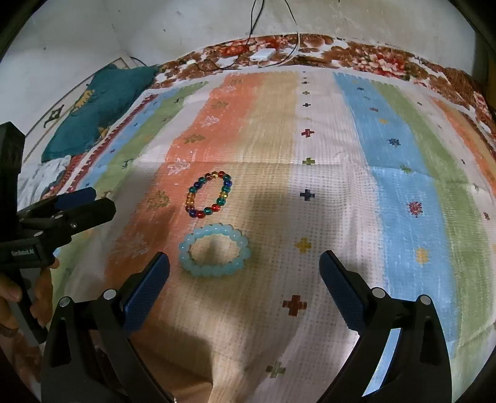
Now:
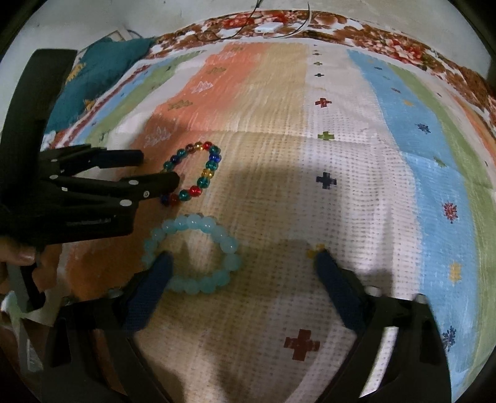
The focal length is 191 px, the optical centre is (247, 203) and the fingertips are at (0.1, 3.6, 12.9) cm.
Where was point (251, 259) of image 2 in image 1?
[257, 250]
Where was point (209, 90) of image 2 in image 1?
[216, 124]
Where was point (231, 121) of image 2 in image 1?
[237, 153]
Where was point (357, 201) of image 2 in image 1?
[330, 207]
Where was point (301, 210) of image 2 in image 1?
[290, 215]
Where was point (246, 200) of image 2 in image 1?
[252, 212]
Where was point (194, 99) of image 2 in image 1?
[205, 133]
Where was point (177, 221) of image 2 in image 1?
[204, 229]
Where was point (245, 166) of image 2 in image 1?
[250, 188]
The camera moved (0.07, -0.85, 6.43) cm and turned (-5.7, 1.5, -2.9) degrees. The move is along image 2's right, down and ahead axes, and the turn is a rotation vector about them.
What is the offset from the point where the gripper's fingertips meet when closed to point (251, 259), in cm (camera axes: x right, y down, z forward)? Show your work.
Same point in image 1: (257, 250)
Lens distortion: small
With the camera's turn undone = (257, 250) rotated by (5.7, -1.5, 2.9) degrees = (250, 231)
Disparity in y = 231 - 259 = -28 px
Pixels from centre = 231 - 203 = 28 px
Depth = (focal length * move down - pixels from centre * move ahead) / disparity = (191 * (-0.85) - 28 * 6.43) / (-28) = (-162.35 - 180.04) / (-28) = -342.39 / (-28) = 12.2 cm
Right of the camera = (x - centre x) * depth / focal length = (251 - 247) * 12.2 / 191 = 0.3 cm
Down from the camera = (y - centre y) * depth / focal length = (259 - 203) * 12.2 / 191 = 3.6 cm
Offset = (right, down, depth) - fingertips = (0.3, 3.6, 12.2) - (0.1, 3.6, 12.9) = (0.2, 0.0, -0.7) cm
Between the fingers? yes
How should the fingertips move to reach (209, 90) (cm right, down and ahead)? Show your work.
Same point in image 1: (216, 124)
Lens distortion: too large to triangulate
Estimated depth ~ 25.1 cm
Right of the camera ~ -5.9 cm
Down from the camera ~ -17.3 cm
Offset = (right, down, depth) - fingertips = (-5.9, -17.3, 25.1) - (0.1, 3.6, 12.9) = (-6.0, -20.9, 12.2) cm
Between the fingers? no
